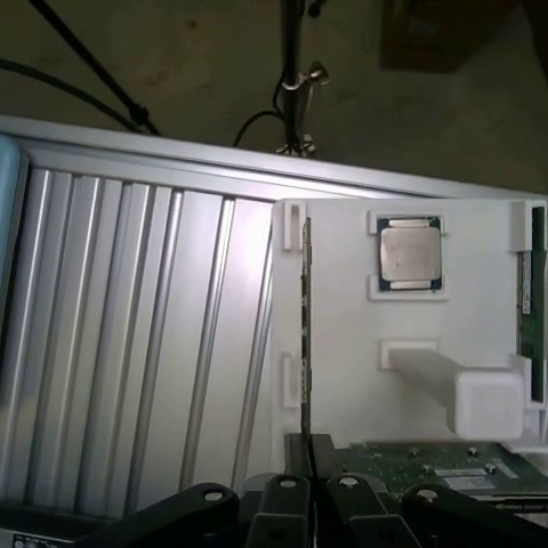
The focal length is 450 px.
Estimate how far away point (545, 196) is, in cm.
33.8
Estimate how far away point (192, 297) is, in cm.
34.3
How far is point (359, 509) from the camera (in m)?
0.095
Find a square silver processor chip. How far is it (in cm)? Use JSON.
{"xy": [409, 240], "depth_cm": 32.0}
